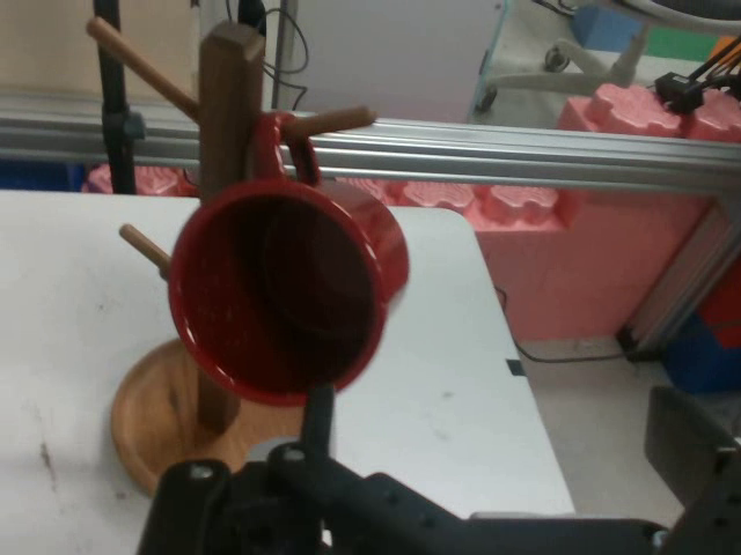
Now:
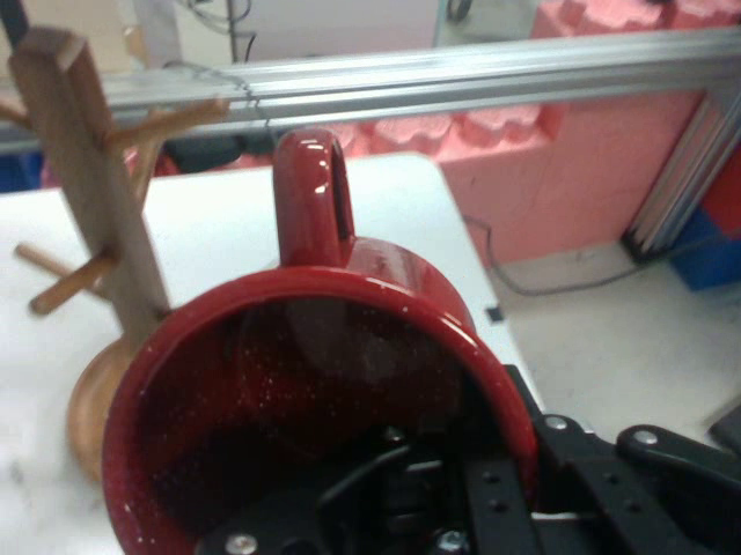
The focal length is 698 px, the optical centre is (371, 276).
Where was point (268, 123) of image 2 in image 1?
hidden
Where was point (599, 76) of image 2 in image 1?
[620, 171]
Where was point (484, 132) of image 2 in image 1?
[503, 210]
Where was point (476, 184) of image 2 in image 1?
[489, 259]
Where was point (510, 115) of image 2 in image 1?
[529, 197]
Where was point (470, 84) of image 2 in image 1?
[501, 161]
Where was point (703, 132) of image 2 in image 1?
[708, 240]
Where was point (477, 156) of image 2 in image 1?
[494, 232]
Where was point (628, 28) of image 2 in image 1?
[650, 131]
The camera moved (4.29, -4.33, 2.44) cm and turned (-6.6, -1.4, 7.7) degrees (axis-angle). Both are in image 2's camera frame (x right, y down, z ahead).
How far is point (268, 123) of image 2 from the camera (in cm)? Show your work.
In image 1: hidden, so can't triangulate
Estimated depth ≈ 86.4 cm
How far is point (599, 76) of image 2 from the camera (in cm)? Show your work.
In image 1: (620, 171)
Lens distortion: small
With the camera's turn undone = (620, 171) rotated by (6.6, 1.4, -7.7) degrees = (624, 51)
Parallax in x = 624 − 599 = 25 px
Pixels from centre = 624 − 371 = 253 px
Depth = (focal length × move right − pixels from centre × move ahead) ÷ parallax = (698 × 4.29 − 253 × 2.44) ÷ 25 = (2994.42 − 617.32) ÷ 25 = 2377.1 ÷ 25 = 95.1 cm
